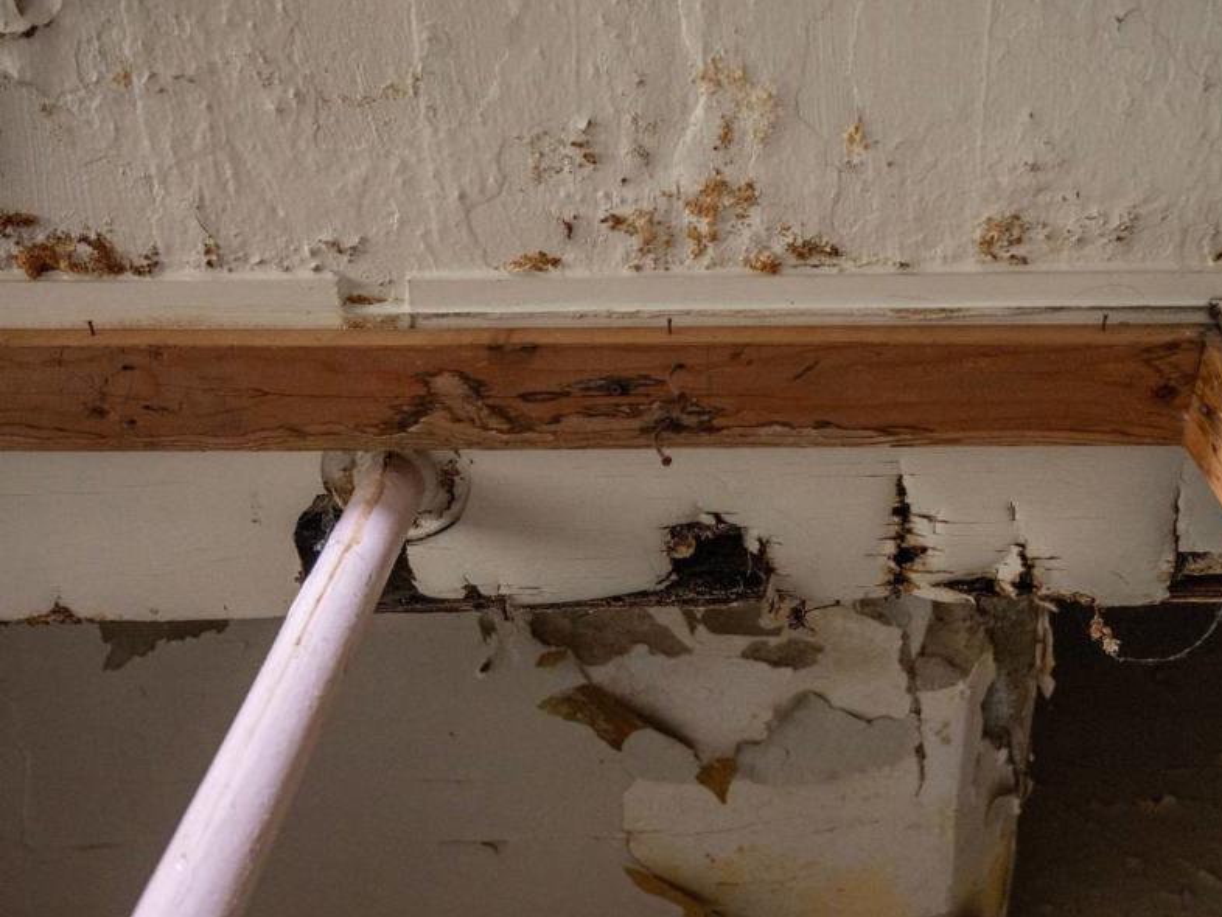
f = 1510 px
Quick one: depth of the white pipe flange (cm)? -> 77.2 centimetres.
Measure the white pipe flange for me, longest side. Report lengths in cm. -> 7.5 centimetres.
